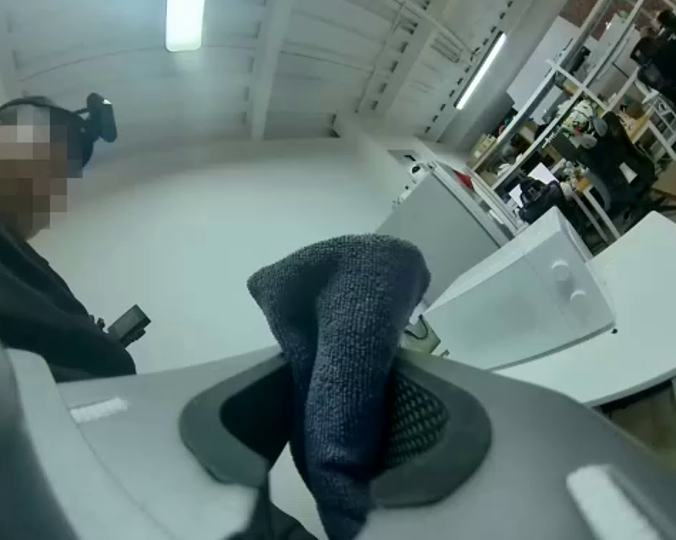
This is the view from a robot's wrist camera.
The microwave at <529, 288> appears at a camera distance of 38.6 cm.
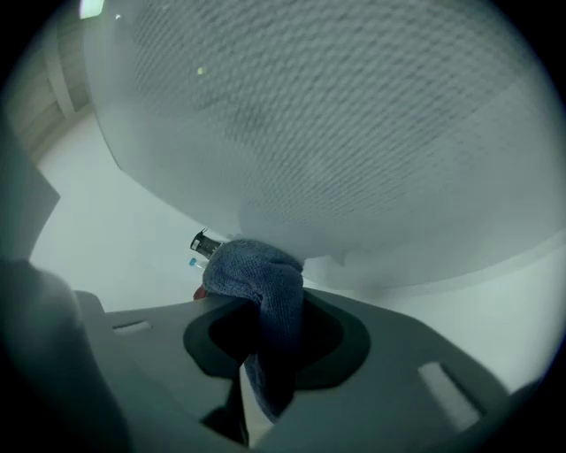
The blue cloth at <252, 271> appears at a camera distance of 7.7 cm.
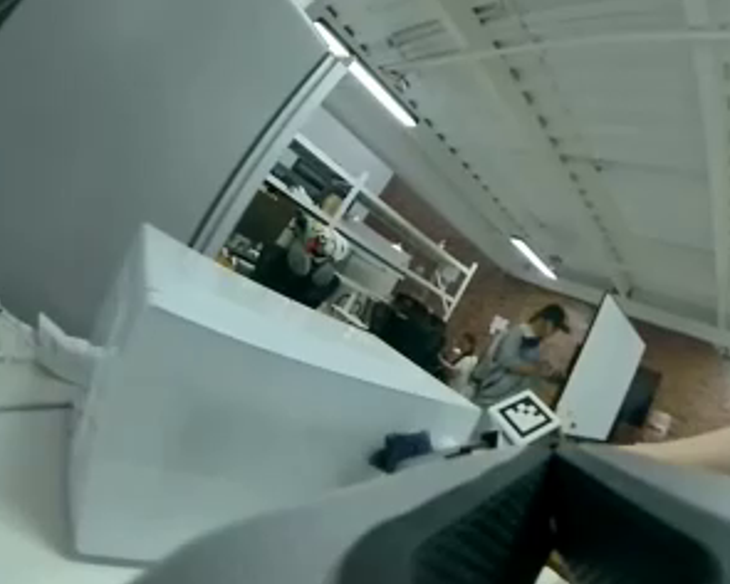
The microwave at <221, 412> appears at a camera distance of 34.1 cm.
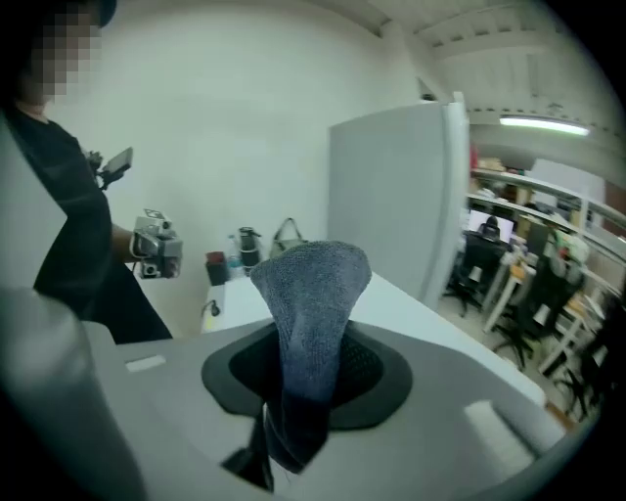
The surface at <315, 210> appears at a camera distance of 81.3 cm.
